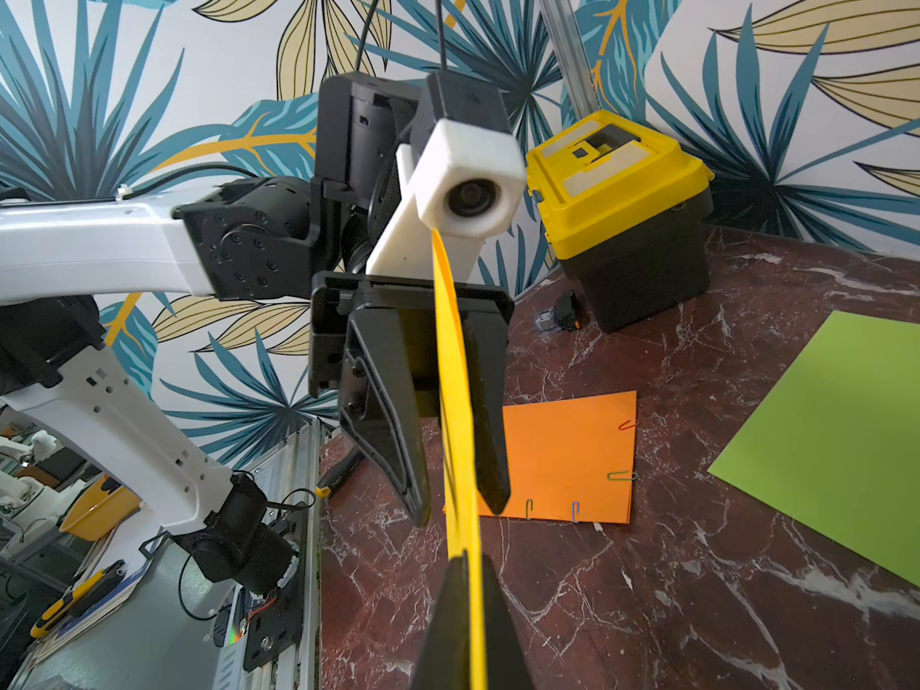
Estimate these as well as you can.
Say whether the arm needs to shift left or right to align with the lime green paper sheet @ 891,448. Reply in plain English.

In this image, the lime green paper sheet @ 891,448 sits on the gripper's right.

Estimate the distance from the camera to the lime green paper sheet @ 891,448. Reply in plain English.

The photo places the lime green paper sheet @ 891,448 at a depth of 11.7 inches.

